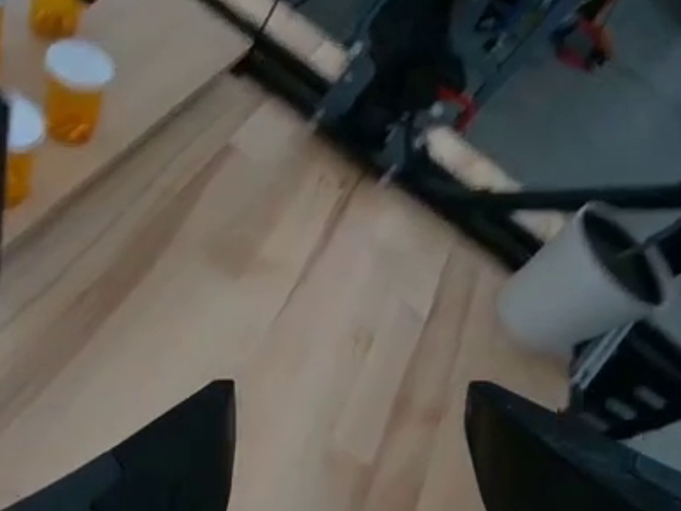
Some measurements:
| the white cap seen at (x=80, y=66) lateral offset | left by 17 cm |
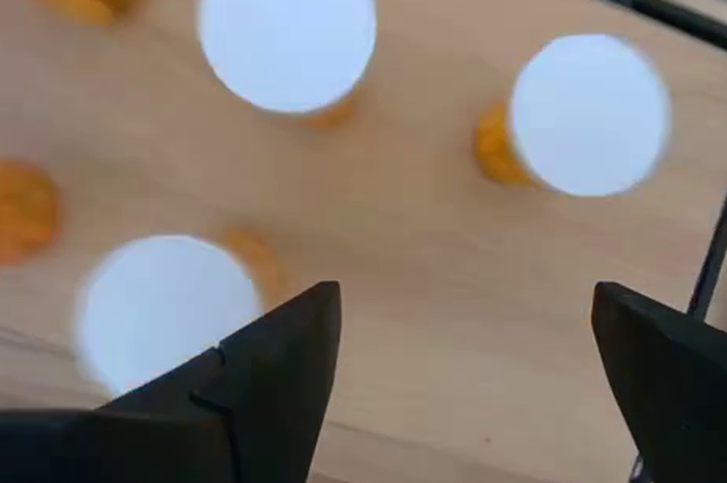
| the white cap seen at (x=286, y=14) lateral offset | left by 5 cm |
